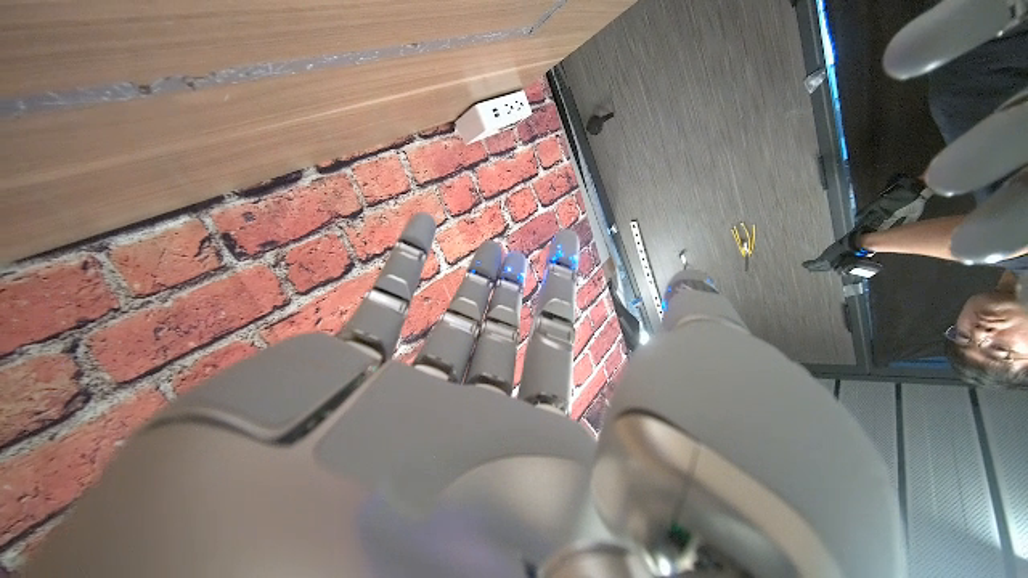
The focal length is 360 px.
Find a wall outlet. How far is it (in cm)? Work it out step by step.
Location: (498, 113)
Opposite edges: (455, 131), (527, 100)
Span in the image = √((527 - 455)² + (131 - 100)²) = 78 px
True span ≈ 15.3 cm
Distance = focal length × true span / span in the image = 360 × 15.3 / 78 = 70.6 cm
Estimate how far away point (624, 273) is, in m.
2.226
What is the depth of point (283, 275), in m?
0.482
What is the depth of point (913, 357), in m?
1.595
